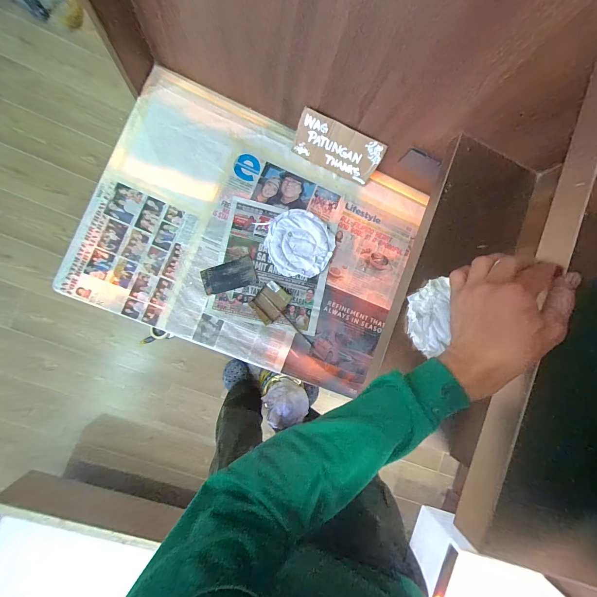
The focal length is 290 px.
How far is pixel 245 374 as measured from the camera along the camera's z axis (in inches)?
51.29

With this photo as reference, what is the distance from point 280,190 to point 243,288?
289 millimetres

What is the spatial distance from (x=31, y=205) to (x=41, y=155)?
0.942 ft

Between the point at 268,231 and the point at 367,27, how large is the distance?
1.493ft

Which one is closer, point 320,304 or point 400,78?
point 400,78

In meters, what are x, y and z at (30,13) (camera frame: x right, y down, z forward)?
(-1.336, -1.421, 1.444)

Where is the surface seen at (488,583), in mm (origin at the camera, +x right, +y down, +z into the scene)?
(843, 1260, 1281)

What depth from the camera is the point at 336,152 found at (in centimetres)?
76.7

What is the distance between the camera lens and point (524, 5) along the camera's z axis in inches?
15.07

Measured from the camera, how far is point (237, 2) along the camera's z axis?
0.513 metres

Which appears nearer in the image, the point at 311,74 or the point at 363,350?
the point at 311,74

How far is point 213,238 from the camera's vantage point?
2.565 ft

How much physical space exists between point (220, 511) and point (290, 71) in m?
0.762

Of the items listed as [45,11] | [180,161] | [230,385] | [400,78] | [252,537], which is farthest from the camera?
[45,11]

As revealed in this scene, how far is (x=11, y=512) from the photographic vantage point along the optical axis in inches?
43.64

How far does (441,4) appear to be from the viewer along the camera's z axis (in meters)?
0.419

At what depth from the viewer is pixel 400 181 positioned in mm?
838

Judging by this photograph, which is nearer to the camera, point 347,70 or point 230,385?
point 347,70

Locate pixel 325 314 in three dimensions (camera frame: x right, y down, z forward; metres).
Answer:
(0.078, 0.045, 0.821)

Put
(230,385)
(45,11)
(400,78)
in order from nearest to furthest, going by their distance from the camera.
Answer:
1. (400,78)
2. (230,385)
3. (45,11)

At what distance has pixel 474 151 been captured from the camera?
23.16 inches

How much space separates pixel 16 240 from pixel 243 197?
2189mm

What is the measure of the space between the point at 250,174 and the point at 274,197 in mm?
89
